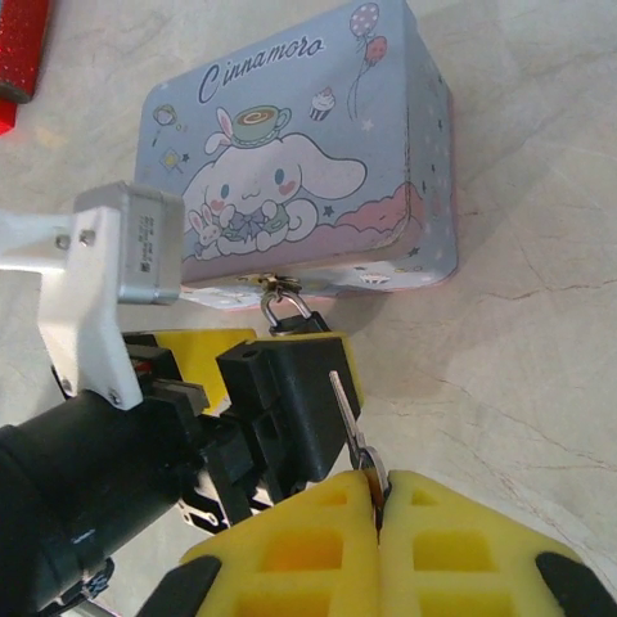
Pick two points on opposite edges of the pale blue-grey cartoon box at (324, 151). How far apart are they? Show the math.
True size ≈ 18.2 cm
Opposite edges: (135, 173), (451, 138)
Size in the image = √((451 - 135)² + (173 - 138)²) = 318 px
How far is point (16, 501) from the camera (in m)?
0.144
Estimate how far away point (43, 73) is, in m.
0.524
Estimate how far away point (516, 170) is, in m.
0.266
